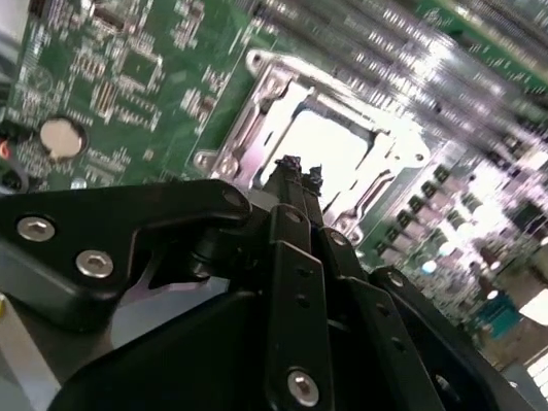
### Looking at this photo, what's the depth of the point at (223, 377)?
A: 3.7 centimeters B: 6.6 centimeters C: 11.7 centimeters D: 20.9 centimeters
B: 6.6 centimeters

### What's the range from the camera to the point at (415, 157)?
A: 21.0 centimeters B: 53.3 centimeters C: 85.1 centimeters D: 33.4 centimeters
A: 21.0 centimeters

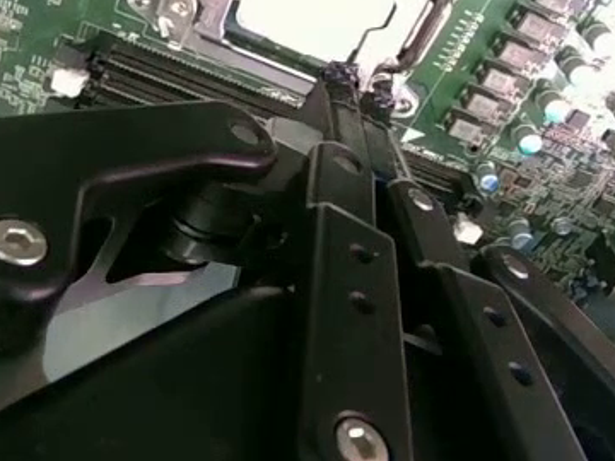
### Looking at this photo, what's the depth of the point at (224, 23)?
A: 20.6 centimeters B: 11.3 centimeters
A: 20.6 centimeters

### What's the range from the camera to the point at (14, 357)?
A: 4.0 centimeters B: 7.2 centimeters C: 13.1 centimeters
B: 7.2 centimeters

